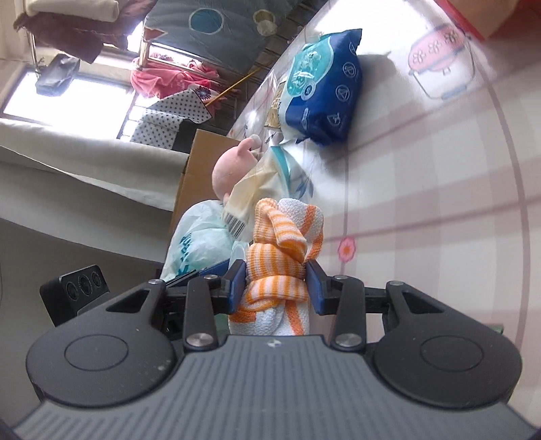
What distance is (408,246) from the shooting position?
165 millimetres

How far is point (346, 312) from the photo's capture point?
0.229ft

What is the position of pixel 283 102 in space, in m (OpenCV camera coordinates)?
(0.008, -0.119, 0.270)

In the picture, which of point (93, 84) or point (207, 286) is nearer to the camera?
point (207, 286)

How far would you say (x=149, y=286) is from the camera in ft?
0.267

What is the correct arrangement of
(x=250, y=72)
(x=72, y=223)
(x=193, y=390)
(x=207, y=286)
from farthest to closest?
(x=250, y=72) → (x=72, y=223) → (x=207, y=286) → (x=193, y=390)

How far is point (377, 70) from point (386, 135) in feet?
0.277

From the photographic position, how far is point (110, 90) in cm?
200.9

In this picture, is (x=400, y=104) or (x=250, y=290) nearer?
(x=250, y=290)

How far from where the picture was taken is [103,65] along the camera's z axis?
5.942 feet

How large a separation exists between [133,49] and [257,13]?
4.881 ft

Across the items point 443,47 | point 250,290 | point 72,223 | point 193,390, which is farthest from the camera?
point 72,223

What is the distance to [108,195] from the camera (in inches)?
41.02

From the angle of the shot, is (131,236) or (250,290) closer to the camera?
(250,290)

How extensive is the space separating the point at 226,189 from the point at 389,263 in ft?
0.930

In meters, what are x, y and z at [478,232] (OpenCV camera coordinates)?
(0.124, 0.015, 0.119)

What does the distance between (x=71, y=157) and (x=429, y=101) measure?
134.1cm

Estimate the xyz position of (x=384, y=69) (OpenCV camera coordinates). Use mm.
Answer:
(111, -142, 216)

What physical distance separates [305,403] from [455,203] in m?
0.156

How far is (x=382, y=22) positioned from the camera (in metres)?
0.225

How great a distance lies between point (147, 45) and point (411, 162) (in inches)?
88.41

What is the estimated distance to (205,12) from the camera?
4.104ft

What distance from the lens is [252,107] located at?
0.603m
